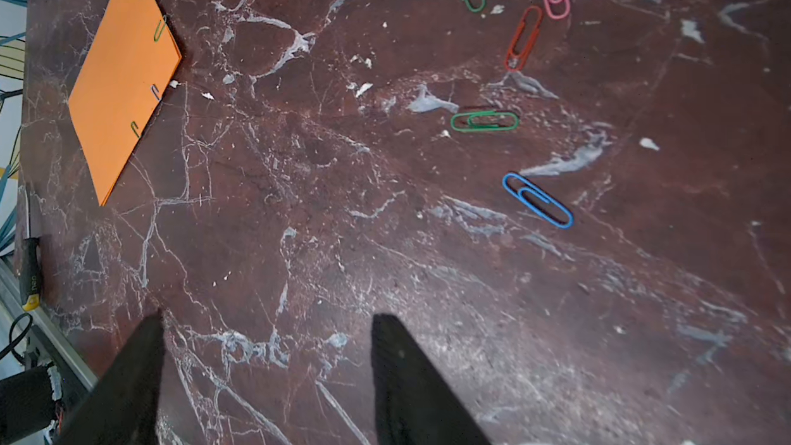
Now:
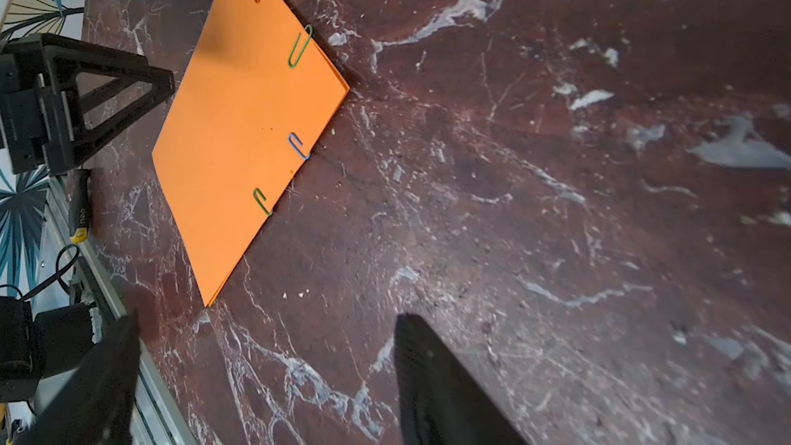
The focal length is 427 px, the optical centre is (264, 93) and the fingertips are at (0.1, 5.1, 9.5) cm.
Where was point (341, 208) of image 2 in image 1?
[244, 200]
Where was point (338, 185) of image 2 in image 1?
[240, 183]
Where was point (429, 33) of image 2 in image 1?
[281, 65]
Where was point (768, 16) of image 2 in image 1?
[423, 31]
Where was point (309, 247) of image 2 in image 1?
[226, 237]
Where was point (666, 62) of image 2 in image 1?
[390, 61]
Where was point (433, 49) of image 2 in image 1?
[285, 75]
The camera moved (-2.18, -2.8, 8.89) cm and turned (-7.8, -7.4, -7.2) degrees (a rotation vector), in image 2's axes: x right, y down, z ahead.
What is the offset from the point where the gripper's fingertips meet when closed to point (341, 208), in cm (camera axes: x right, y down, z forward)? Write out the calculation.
Match in image 1: (244, 200)
Lens distortion: small
Without the rotation = (244, 200) rotated by (7.8, 7.4, 7.2) degrees = (290, 140)
Shift in y = 140 - 208 = -68 px
Pixels from centre = 140 - 93 = 47 px
Depth = (focal length * move down - pixels from centre * move ahead) / shift = (427 * (-2.8) - 47 * 8.89) / (-68) = (-1195.6 - 417.83) / (-68) = -1613.43 / (-68) = 23.7 cm
Right of the camera: about 4.3 cm
Down from the camera: about 6.0 cm
Offset = (right, down, depth) - fingertips = (4.3, 6.0, 23.7) - (0.1, 5.1, 9.5) = (4.2, 0.9, 14.2) cm
Would closing now pinch that exact spot? no
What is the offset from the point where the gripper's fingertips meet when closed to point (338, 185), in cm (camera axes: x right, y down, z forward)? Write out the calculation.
Match in image 1: (240, 183)
Lens distortion: small
Without the rotation = (240, 183) rotated by (7.8, 7.4, 7.2) degrees = (288, 123)
Shift in y = 123 - 185 = -62 px
Pixels from centre = 123 - 93 = 30 px
Depth = (focal length * move down - pixels from centre * move ahead) / shift = (427 * (-2.8) - 30 * 8.89) / (-62) = (-1195.6 - 266.7) / (-62) = -1462.3 / (-62) = 23.6 cm
Right of the camera: about 4.1 cm
Down from the camera: about 4.7 cm
Offset = (right, down, depth) - fingertips = (4.1, 4.7, 23.6) - (0.1, 5.1, 9.5) = (4.0, -0.4, 14.1) cm
Would closing now pinch that exact spot? no
